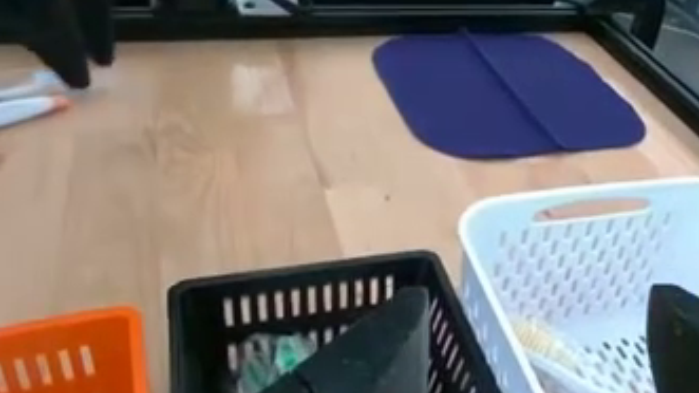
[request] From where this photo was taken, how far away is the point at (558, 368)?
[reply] 310mm.
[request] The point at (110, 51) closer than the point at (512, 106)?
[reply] Yes.
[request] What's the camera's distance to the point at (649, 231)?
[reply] 311mm.
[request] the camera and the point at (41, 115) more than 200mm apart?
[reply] Yes.
